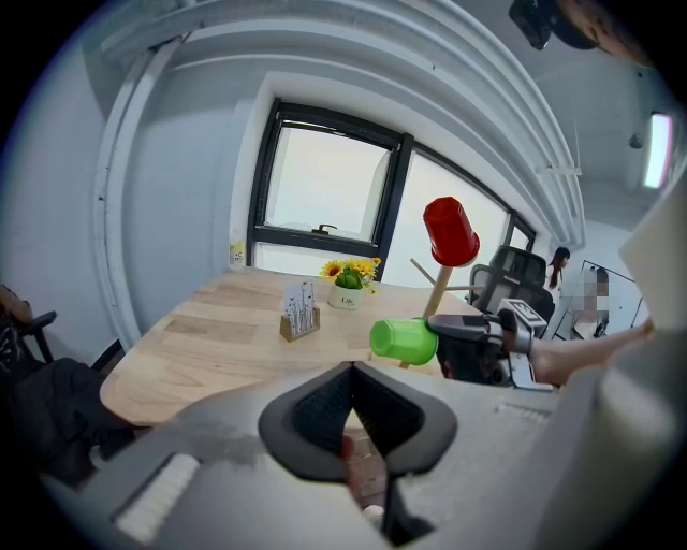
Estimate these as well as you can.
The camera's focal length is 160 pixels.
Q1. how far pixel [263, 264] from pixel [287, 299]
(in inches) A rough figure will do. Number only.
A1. 34

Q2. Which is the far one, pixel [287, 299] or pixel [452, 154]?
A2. pixel [452, 154]

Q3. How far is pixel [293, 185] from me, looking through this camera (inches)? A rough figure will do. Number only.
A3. 38

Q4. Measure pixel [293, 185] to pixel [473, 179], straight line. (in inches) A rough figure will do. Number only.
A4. 61

